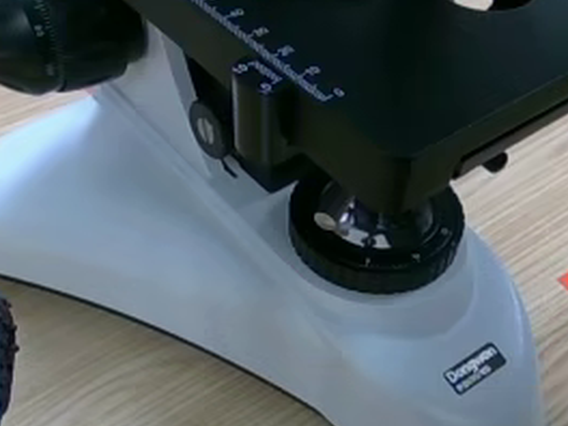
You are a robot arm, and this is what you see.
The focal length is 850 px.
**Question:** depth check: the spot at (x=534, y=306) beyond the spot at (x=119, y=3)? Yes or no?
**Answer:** Yes

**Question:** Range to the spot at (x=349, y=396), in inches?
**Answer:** From the viewpoint of this photo, the spot at (x=349, y=396) is 11.9in away.

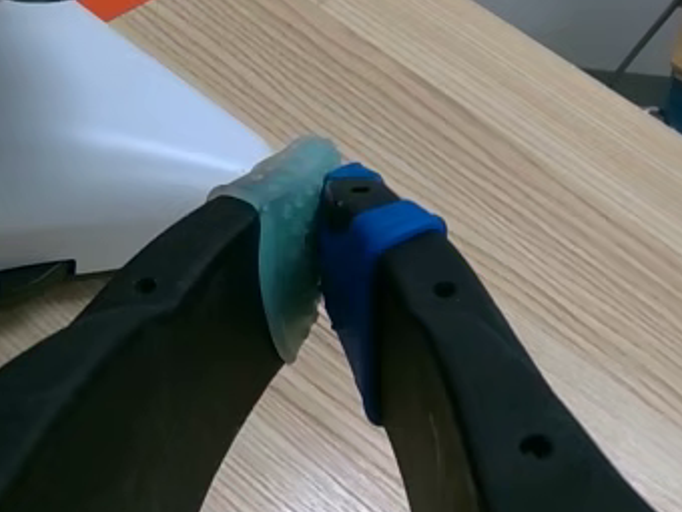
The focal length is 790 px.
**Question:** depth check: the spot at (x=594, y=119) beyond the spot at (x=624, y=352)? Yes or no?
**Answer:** Yes

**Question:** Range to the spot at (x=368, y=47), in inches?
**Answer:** From the viewpoint of this photo, the spot at (x=368, y=47) is 14.2in away.

